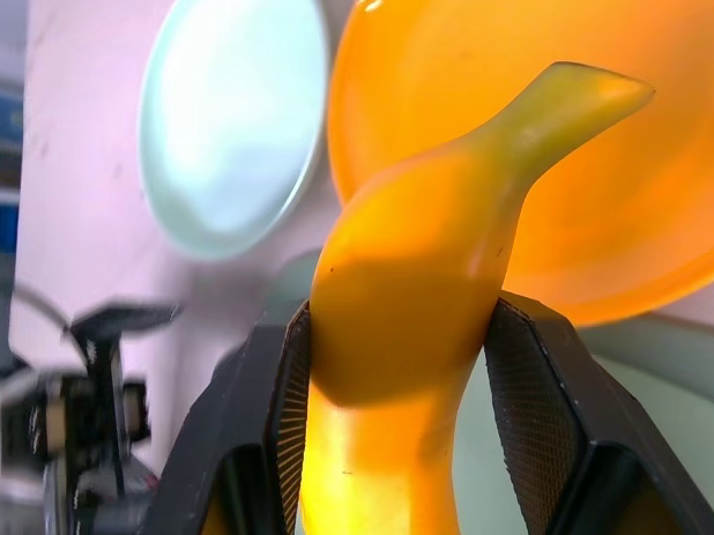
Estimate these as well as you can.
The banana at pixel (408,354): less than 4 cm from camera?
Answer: Nope.
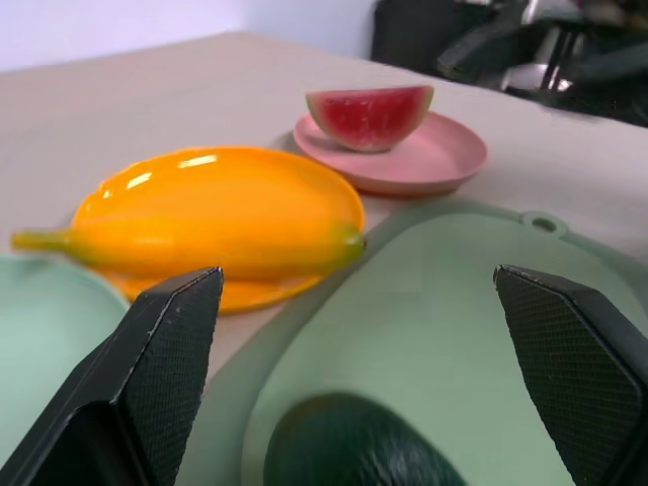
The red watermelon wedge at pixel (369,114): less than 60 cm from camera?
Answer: Yep.
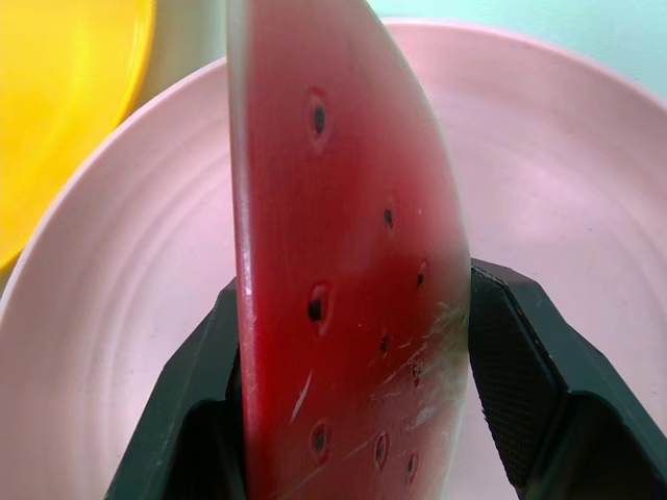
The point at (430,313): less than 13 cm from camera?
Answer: Yep.
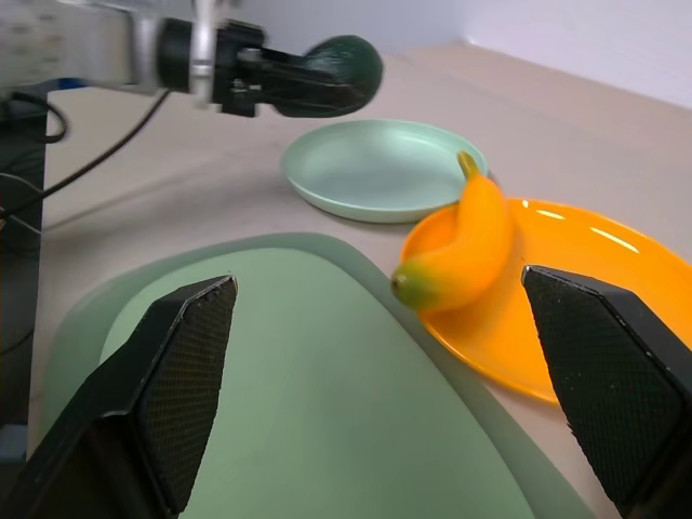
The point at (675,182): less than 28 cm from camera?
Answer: Nope.
